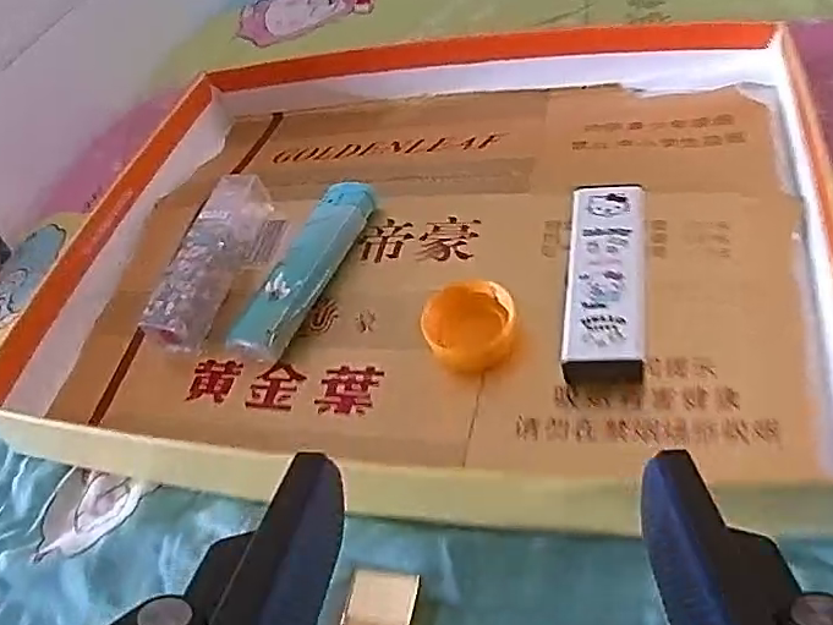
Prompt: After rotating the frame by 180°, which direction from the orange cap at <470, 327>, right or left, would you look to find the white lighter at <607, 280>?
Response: left

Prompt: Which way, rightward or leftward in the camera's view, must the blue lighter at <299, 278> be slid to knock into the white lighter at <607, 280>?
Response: rightward

